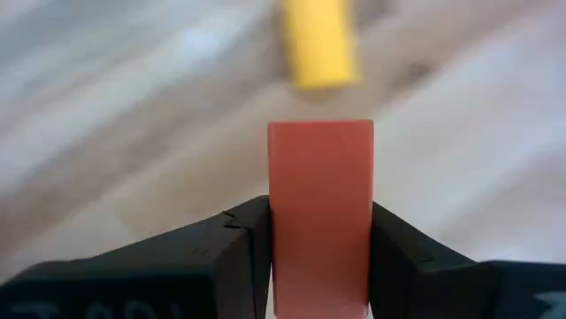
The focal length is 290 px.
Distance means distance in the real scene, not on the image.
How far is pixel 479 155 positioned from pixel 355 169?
17.0cm

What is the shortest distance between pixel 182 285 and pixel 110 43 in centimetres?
15.8

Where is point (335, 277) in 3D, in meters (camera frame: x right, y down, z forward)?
(0.015, 0.035, 0.086)

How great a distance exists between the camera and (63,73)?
0.483 feet

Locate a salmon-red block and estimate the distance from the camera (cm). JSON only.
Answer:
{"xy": [320, 208], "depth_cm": 8.4}

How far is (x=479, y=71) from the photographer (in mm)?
190

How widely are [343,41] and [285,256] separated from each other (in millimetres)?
107

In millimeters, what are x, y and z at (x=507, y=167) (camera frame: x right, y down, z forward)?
(164, 4, 210)

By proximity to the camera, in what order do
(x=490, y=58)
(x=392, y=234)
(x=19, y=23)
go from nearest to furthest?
(x=392, y=234) < (x=19, y=23) < (x=490, y=58)

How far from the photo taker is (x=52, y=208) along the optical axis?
0.159 m

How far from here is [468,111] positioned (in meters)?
0.194

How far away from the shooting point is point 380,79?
7.03 inches

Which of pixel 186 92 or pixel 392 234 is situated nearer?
pixel 392 234

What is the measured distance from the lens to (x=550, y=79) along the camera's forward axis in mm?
200

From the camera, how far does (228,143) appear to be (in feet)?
0.558

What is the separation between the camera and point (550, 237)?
23.2 centimetres

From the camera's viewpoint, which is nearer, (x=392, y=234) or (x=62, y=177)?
(x=392, y=234)

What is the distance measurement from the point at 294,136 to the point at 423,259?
0.045m
